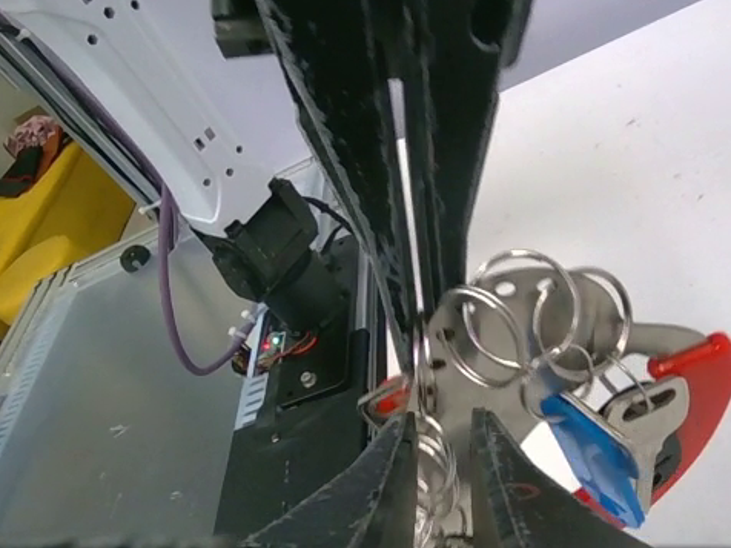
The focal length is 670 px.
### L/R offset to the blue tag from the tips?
right by 0.036 m

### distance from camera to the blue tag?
0.153 m

